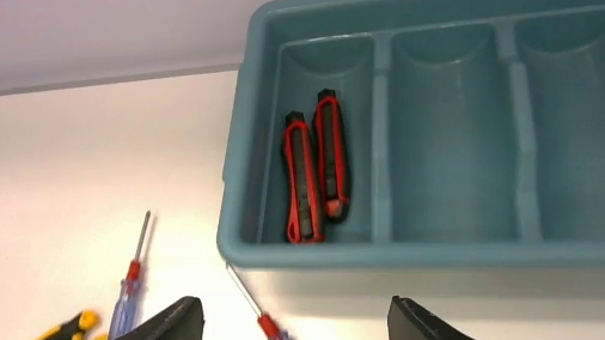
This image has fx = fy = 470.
Input: If the image were rotated by four quarter turns, would the tray near 453,249 sit on the right or left?
Output: Right.
Input: If I poke the T-handle on its left side, will it slide toward the centre of the photo?
Output: Yes.
Input: If one arm comes in from the left edge of the photo and another from the right, which arm is farther from the T-handle, right or left?
Output: Right.
